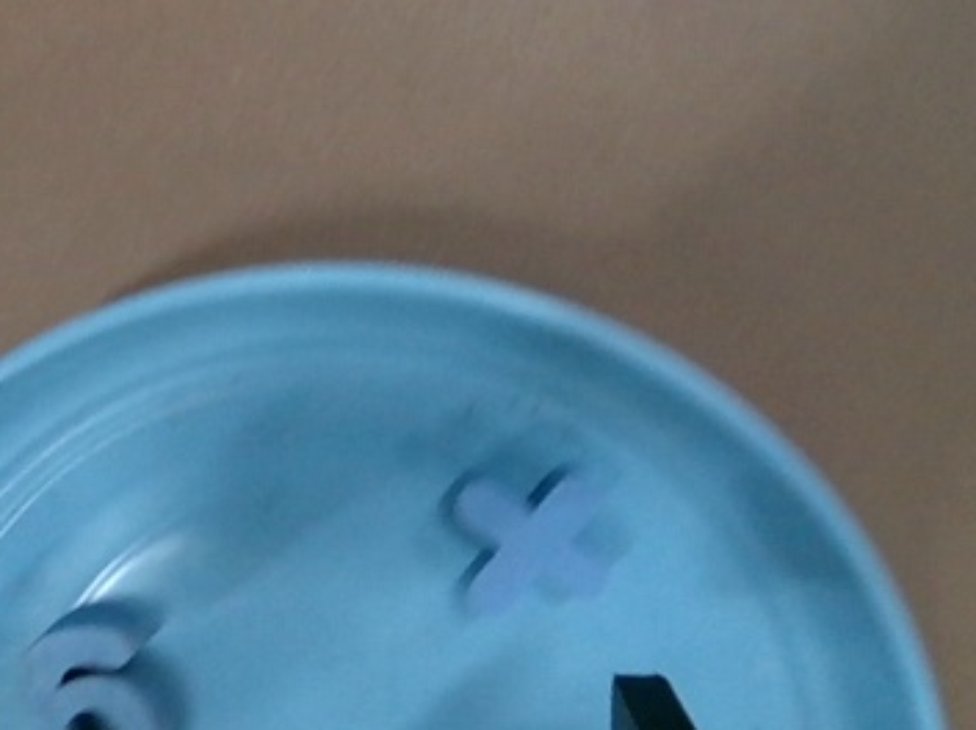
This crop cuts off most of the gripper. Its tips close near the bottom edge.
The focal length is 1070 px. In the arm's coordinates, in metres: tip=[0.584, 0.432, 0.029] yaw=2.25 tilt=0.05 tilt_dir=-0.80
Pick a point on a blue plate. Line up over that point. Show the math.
Blue plate: at (382, 510)
Spot straight below the gripper: (315, 617)
Error right in the picture ≈ 0.013 m
Error up in the picture ≈ 0.021 m
Picture right, in the arm's axes = (cos(yaw), sin(yaw)) = (cos(2.25), sin(2.25)) = (-0.628, 0.778)
Picture up, in the arm's axes = (-sin(yaw), cos(yaw)) = (-0.778, -0.628)
Move = error right · picture right + error up · picture up = 0.013 · (-0.628, 0.778) + 0.021 · (-0.778, -0.628) = (-0.025, -0.003) m
Goal = tip + move = (0.584, 0.432) + (-0.025, -0.003) = (0.559, 0.429) m
Distance to move = √((-0.025)² + (-0.003)²) = 0.025 m
Lined up to begin with (within 0.02 m)? 0.025 ≥ 0.02, so no
